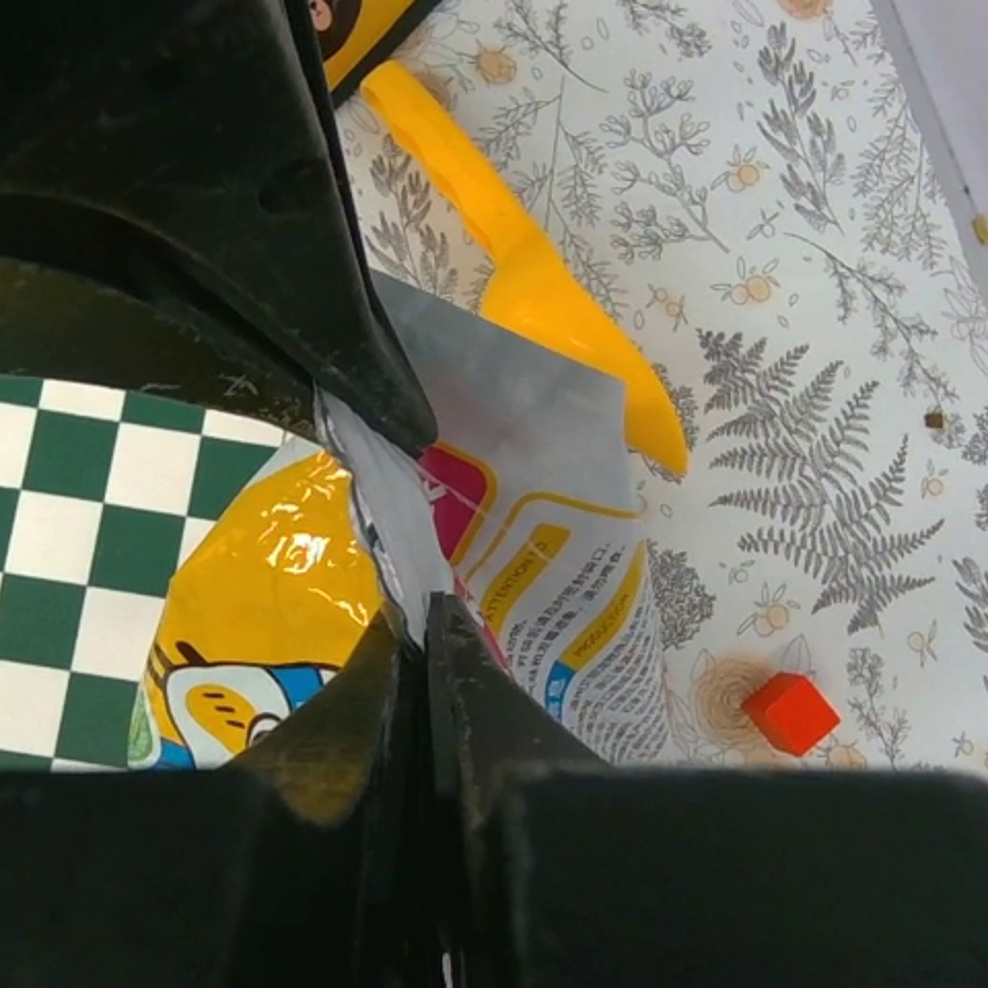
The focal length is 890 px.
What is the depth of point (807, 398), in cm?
42.0
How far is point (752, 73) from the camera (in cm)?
43.9
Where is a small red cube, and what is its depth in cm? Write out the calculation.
Position in the image: (789, 709)
Endpoints: (766, 735), (817, 690)
Size in the image = √((817 − 766)² + (735 − 690)²) = 68 px
Physical size ≈ 2.9 cm
Distance = focal length × physical size / size in the image = 890 × 2.9 / 68 = 38.0 cm
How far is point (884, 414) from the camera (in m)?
0.421
